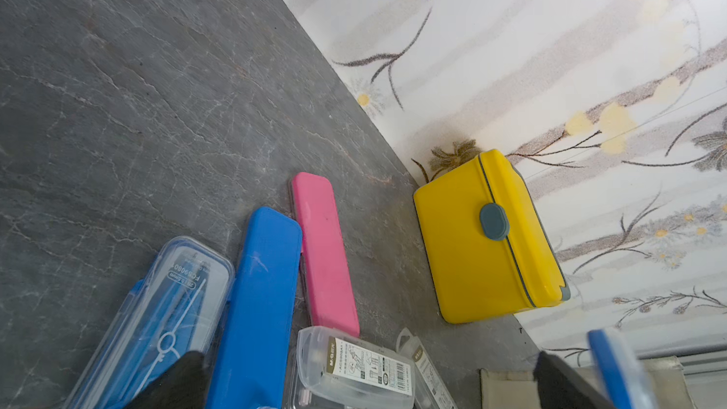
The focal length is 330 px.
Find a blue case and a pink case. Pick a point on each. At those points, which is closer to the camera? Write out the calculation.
Blue case: at (246, 386), depth ≈ 20.8 cm
Pink case: at (331, 301), depth ≈ 29.3 cm
Depths: 20.8 < 29.3
Closer to the camera: blue case
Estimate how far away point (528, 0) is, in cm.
44.6
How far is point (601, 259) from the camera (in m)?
0.66
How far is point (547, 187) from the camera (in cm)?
59.3
